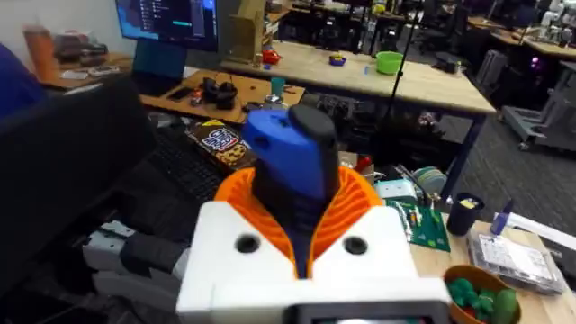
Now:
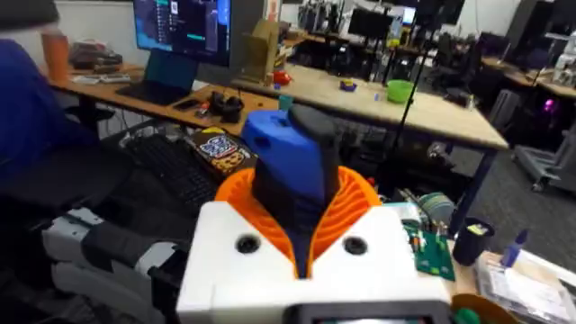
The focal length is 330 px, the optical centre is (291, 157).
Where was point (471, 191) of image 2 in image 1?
[461, 156]
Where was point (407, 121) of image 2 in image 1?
[397, 94]
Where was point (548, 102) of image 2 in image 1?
[534, 60]
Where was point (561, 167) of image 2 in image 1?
[546, 125]
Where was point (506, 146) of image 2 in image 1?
[494, 111]
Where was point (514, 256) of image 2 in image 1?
[503, 224]
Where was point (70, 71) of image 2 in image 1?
[57, 66]
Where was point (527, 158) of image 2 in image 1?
[514, 119]
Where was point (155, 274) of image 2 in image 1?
hidden
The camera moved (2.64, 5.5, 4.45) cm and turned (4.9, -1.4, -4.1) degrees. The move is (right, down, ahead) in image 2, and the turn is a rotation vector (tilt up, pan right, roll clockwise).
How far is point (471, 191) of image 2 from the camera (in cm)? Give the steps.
In image 1: (461, 156)
Lens distortion: small
Corrected for the turn = (461, 156) rotated by (-4.9, 1.4, 4.1) degrees = (471, 197)
Parallax in y = 197 − 191 = 6 px, too small to triangulate
Depth ≈ 216.3 cm
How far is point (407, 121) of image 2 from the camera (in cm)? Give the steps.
In image 1: (397, 94)
Lens distortion: small
Corrected for the turn = (397, 94) rotated by (-4.9, 1.4, 4.1) degrees = (408, 130)
Parallax in y = 130 − 121 = 9 px, too small to triangulate
Depth ≈ 220.5 cm
